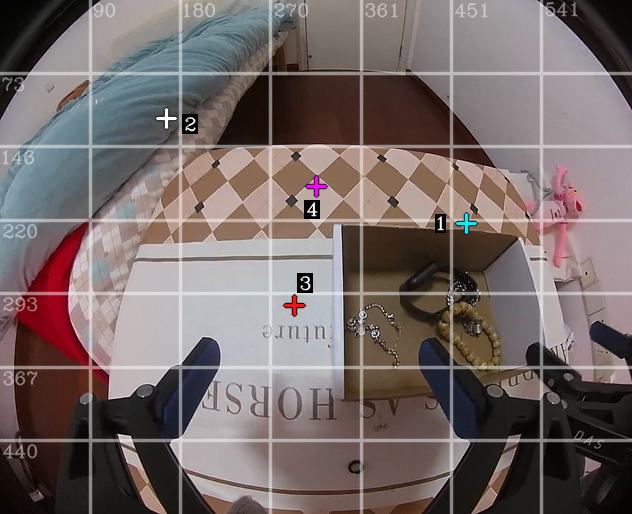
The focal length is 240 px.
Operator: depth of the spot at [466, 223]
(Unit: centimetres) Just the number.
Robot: 26.0
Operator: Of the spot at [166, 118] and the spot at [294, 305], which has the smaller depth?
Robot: spot at [294, 305]
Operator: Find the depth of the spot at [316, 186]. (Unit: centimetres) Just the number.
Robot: 28.5
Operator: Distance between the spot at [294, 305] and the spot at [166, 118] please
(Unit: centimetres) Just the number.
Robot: 36.9
